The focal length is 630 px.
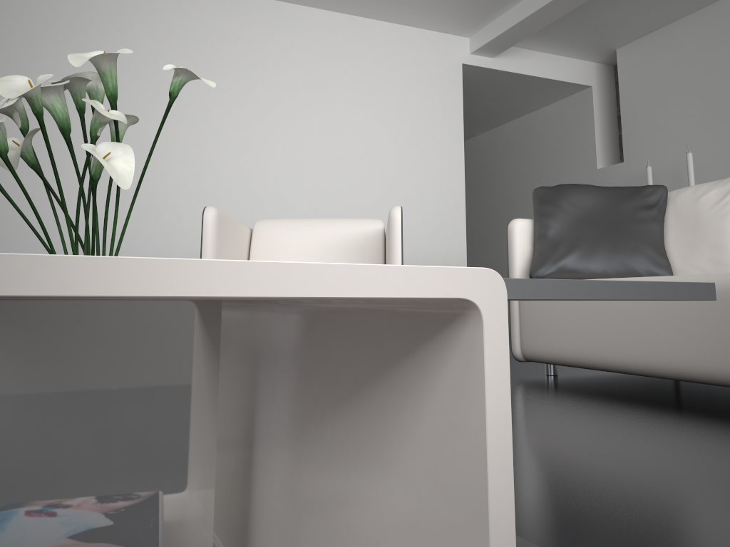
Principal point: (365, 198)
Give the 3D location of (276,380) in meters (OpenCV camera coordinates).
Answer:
(-0.08, 0.17, 0.60)

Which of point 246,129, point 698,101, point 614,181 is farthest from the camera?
point 614,181

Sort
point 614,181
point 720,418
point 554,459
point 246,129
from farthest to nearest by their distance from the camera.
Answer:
point 614,181, point 246,129, point 720,418, point 554,459

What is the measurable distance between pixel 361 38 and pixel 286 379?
4.54m

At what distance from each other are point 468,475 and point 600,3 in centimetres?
496

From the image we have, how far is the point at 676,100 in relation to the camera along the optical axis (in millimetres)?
4929

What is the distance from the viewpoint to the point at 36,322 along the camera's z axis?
557 mm

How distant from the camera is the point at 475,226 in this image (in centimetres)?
741

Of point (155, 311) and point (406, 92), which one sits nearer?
point (155, 311)

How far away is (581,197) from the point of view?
2.72m

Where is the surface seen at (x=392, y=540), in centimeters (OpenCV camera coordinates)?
(2, 21, 38)

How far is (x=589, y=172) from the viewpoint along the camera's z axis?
5.74 m

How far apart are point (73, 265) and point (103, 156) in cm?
105

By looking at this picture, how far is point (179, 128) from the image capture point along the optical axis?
4.22 metres

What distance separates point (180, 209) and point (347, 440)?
12.8ft

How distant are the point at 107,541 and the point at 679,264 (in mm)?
2395

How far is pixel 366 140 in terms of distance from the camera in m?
4.77

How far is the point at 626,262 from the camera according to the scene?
8.13 feet

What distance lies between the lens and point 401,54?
5.01 metres

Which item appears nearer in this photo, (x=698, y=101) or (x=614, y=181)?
(x=698, y=101)

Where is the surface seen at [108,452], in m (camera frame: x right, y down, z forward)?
(-0.23, 0.23, 0.57)

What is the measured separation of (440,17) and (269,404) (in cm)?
465

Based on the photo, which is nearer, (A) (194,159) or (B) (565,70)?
(A) (194,159)
